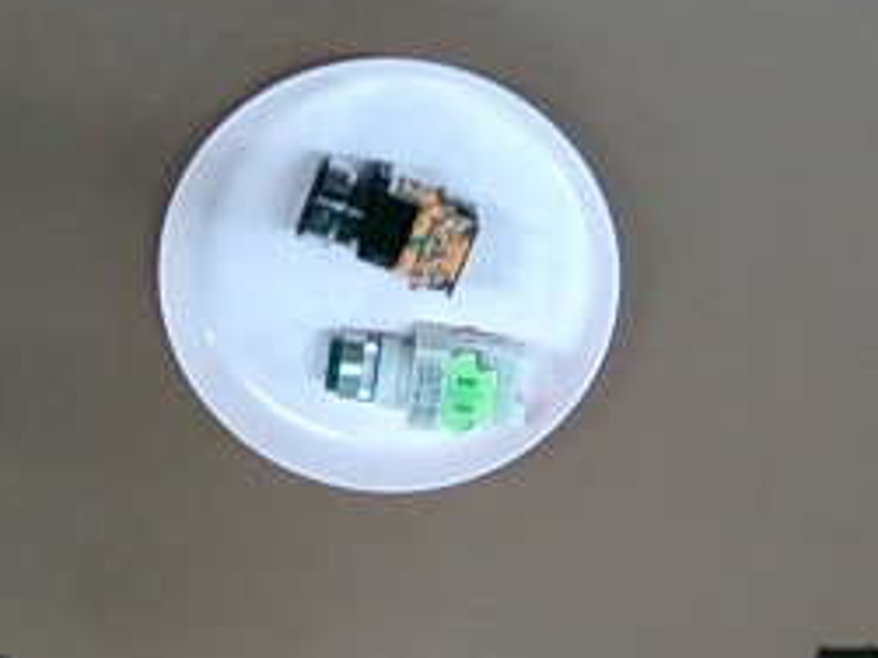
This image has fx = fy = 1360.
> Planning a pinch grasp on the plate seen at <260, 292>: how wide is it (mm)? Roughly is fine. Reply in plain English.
Close to 184 mm.
